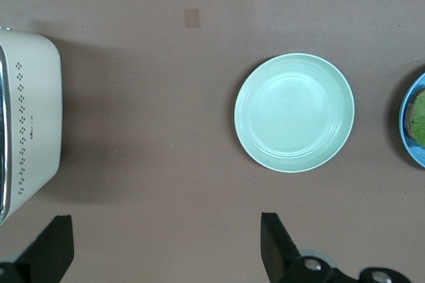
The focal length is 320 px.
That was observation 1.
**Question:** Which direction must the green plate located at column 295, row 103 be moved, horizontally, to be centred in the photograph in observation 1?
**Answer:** left

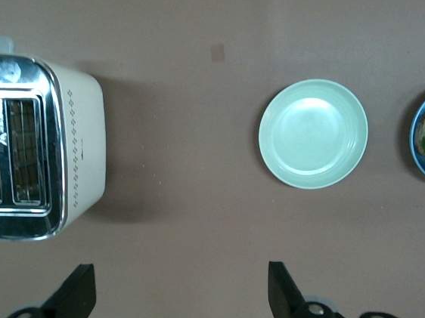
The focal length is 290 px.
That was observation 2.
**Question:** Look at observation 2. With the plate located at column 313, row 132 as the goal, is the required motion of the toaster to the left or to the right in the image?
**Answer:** right

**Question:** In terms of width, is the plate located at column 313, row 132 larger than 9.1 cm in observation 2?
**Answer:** yes

